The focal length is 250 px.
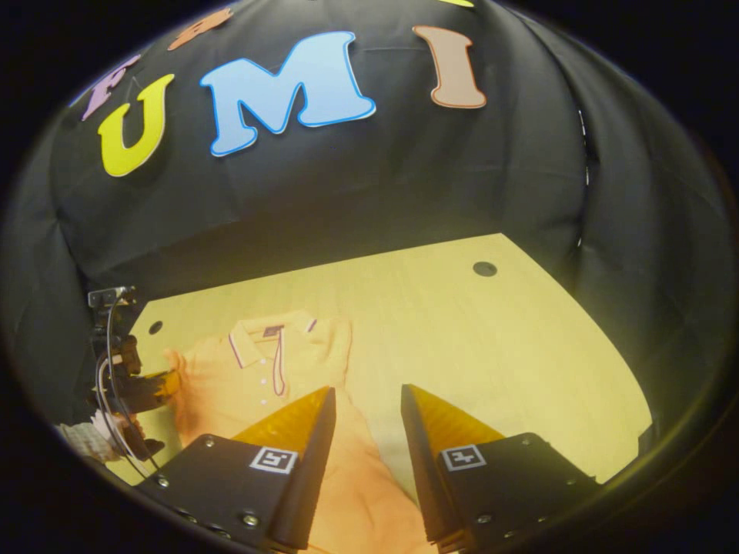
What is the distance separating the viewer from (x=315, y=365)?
359 mm

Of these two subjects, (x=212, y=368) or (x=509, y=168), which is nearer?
(x=212, y=368)

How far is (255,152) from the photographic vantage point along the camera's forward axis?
1.389ft

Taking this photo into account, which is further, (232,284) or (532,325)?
(232,284)

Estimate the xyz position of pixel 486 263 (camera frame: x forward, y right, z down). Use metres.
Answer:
(0.547, 0.281, -0.038)

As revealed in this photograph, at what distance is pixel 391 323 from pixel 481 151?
0.517 meters

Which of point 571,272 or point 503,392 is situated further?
point 571,272

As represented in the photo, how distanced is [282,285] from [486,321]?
463 mm

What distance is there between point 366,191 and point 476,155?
0.988 ft

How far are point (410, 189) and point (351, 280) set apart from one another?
0.937 ft

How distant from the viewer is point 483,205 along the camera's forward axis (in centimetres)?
60.2

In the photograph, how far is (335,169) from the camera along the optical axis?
0.491 metres

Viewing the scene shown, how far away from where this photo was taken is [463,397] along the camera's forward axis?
28.2cm

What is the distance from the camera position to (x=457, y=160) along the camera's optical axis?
20.29 inches

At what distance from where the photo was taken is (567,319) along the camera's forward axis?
0.347 metres

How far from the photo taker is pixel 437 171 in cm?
53.1

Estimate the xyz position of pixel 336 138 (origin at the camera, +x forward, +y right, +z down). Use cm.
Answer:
(44.5, -6.9, -33.4)

